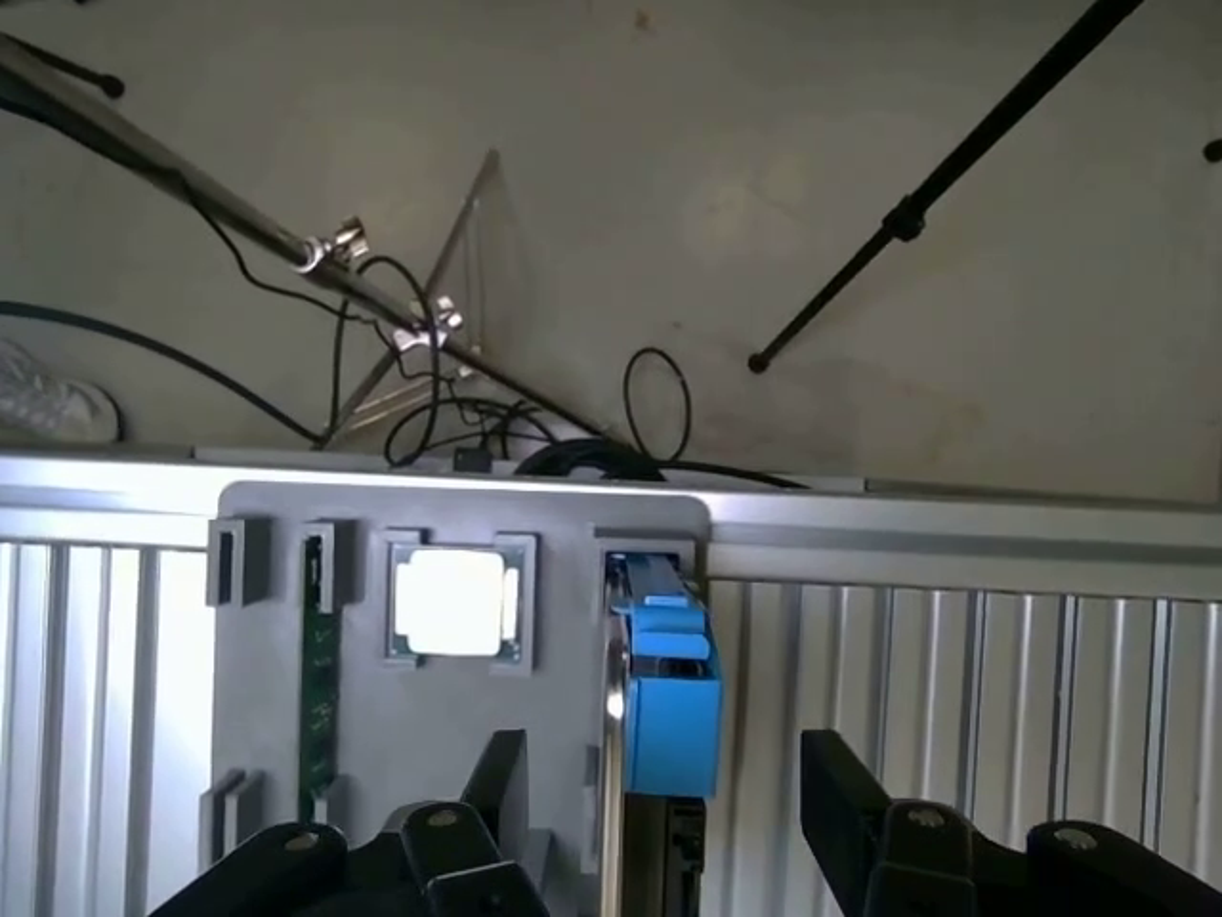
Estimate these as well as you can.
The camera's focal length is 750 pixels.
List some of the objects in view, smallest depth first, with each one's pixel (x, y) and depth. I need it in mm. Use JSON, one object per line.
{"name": "blue plastic connector", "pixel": [674, 682], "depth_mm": 163}
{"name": "metal light stand", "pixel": [29, 88], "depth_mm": 255}
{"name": "green circuit board", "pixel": [321, 631], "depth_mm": 302}
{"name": "white square chip", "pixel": [461, 602], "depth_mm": 303}
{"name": "metal light stand", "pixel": [905, 222], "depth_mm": 706}
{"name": "white shoe", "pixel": [39, 402], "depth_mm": 1063}
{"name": "black cable", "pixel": [562, 459], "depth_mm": 1071}
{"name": "black cable", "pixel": [524, 409], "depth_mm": 1114}
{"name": "black tripod leg", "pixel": [758, 362], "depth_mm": 1150}
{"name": "black tripod leg", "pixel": [109, 85], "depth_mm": 1168}

